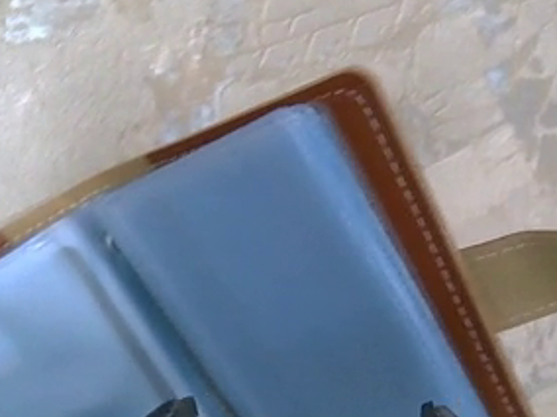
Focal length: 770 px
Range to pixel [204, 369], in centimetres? That's 17 cm.
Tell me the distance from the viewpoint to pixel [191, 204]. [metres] Pixel [191, 204] sits about 0.15 m away.
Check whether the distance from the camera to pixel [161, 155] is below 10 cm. no
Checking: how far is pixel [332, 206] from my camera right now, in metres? Its depth is about 0.14 m.
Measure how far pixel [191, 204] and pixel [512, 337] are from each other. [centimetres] Straight line: 14 cm.
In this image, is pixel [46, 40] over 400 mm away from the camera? no
